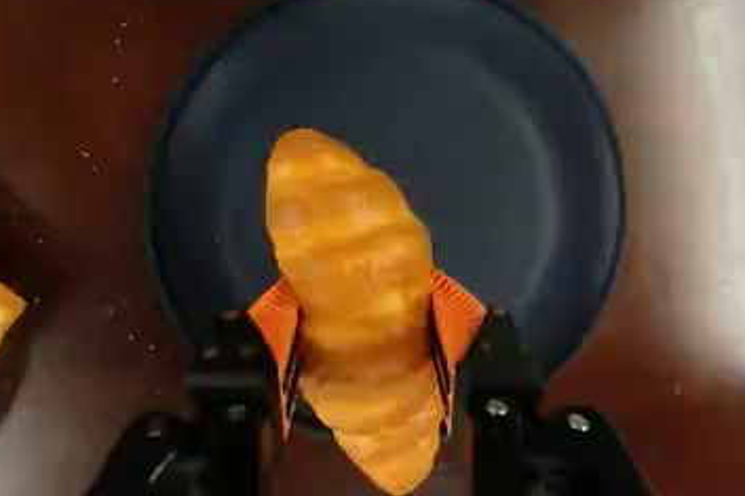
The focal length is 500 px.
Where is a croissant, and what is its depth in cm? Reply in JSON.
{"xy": [353, 250], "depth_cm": 16.0}
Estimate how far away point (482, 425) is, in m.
0.12
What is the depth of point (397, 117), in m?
0.28
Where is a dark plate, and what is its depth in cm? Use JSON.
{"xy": [423, 70], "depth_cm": 27.2}
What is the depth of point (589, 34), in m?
0.28
